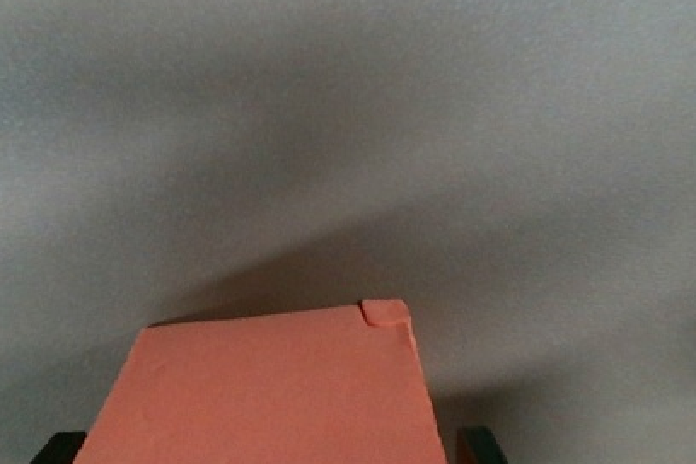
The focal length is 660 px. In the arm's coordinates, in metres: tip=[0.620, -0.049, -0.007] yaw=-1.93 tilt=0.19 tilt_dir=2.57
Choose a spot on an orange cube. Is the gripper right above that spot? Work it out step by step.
Orange cube: at (255, 447)
Going straight down, the gripper lands at: (274, 440)
Offset right in the image ≈ 0.003 m
Offset up in the image ≈ 0.035 m
Image right, in the arm's axes = (cos(yaw), sin(yaw)) = (cos(-1.93), sin(-1.93)) = (-0.352, -0.936)
Image up, in the arm's axes = (-sin(yaw), cos(yaw)) = (0.936, -0.352)
Move = offset right × image right + offset up × image up = 0.003 × (-0.352, -0.936) + 0.035 × (0.936, -0.352) = (0.032, -0.015) m
Target = tip + move = (0.620, -0.049) + (0.032, -0.015) = (0.652, -0.064) m
Length of the move = √(0.032² + (-0.015)²) = 0.035 m
Lined up (within 0.02 m)? 0.035 ≥ 0.02, so no
